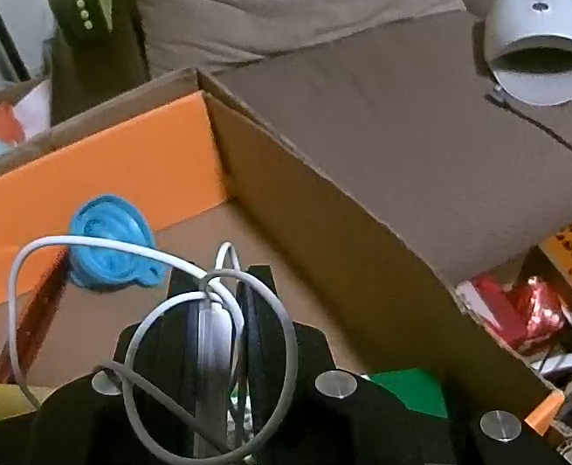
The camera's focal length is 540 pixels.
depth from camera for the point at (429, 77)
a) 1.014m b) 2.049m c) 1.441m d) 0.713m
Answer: d
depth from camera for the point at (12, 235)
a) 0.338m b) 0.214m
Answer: a
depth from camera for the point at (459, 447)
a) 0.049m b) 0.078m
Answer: b
